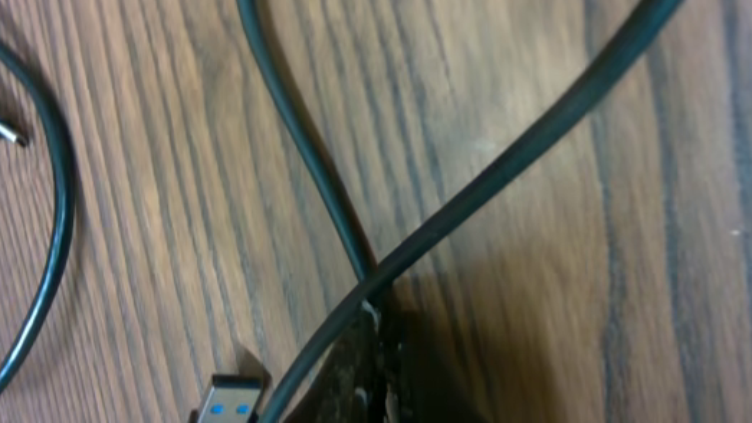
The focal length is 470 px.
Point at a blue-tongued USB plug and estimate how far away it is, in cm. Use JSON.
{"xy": [229, 399], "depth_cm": 11.6}
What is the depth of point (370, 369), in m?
0.07
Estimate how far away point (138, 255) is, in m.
0.13
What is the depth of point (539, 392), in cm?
9.0
